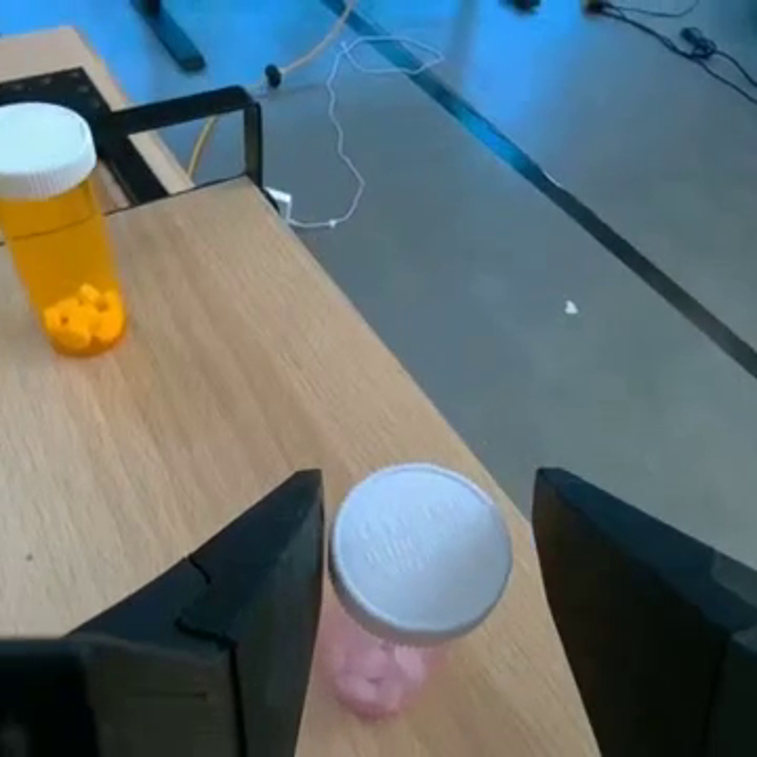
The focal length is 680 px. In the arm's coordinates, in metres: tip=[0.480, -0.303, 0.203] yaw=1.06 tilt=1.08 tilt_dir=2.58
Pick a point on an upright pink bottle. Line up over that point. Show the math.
Upright pink bottle: at (411, 589)
Where the gripper would land: (441, 493)
Gap right in the image: about -0.007 m
Gap up in the image: about -0.019 m
Image right, in the arm's axes = (cos(yaw), sin(yaw)) = (cos(1.06), sin(1.06)) = (0.489, 0.872)
Image up, in the arm's axes = (-sin(yaw), cos(yaw)) = (-0.872, 0.489)
Move = gap right * image right + gap up * image up = -0.007 * (0.489, 0.872) + (-0.019) * (-0.872, 0.489) = (0.013, -0.015) m
Target = tip + move = (0.480, -0.303) + (0.013, -0.015) = (0.493, -0.318) m
Length of the move = sqrt(0.013^2 + (-0.015)^2) = 0.01985 m
Lined up to begin with (within 0.02 m)? 0.01985 < 0.02, so yes
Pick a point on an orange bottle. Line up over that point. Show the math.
Orange bottle: at (51, 228)
Where the gripper would land: (441, 493)
Gap right in the image: about -0.083 m
Gap up in the image: about 0.067 m
Image right, in the arm's axes = (cos(yaw), sin(yaw)) = (cos(1.06), sin(1.06)) = (0.489, 0.872)
Image up, in the arm's axes = (-sin(yaw), cos(yaw)) = (-0.872, 0.489)
Move = gap right * image right + gap up * image up = -0.083 * (0.489, 0.872) + 0.067 * (-0.872, 0.489) = (-0.099, -0.040) m
Target = tip + move = (0.480, -0.303) + (-0.099, -0.040) = (0.381, -0.343) m
Length of the move = sqrt((-0.099)^2 + (-0.040)^2) = 0.107 m
Lined up to begin with (within 0.02 m)? 0.107 >= 0.02, so no
